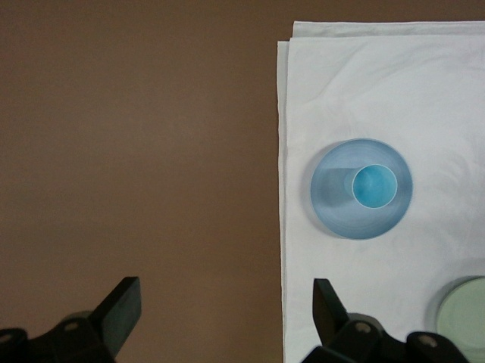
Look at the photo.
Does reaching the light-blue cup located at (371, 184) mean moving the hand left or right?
Right
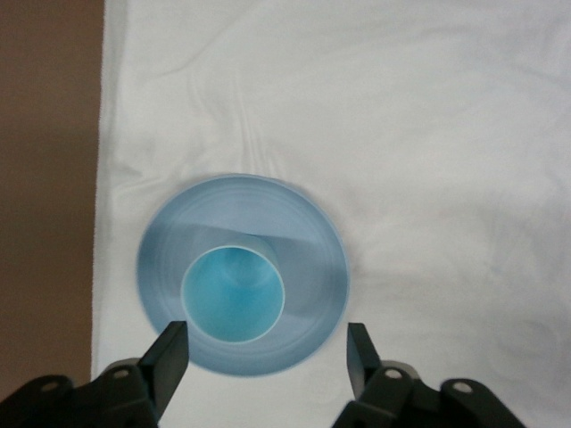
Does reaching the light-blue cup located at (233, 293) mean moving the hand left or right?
Left
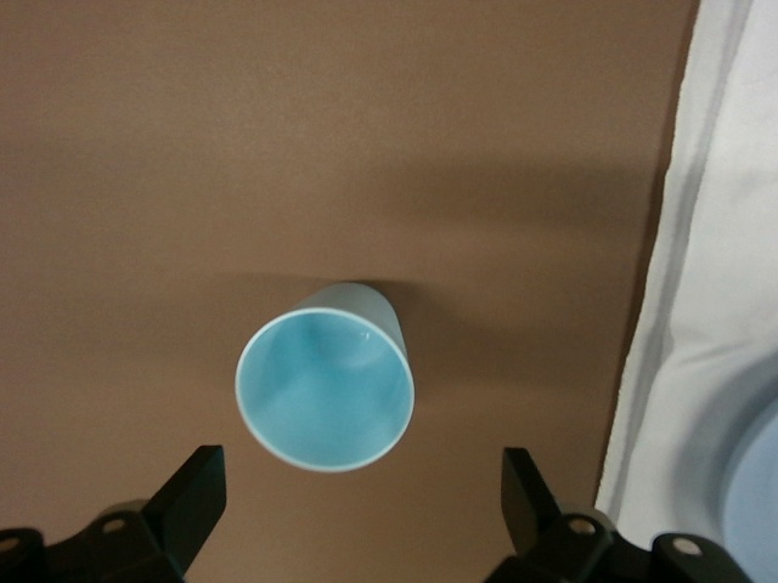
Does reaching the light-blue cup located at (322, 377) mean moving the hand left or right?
Left
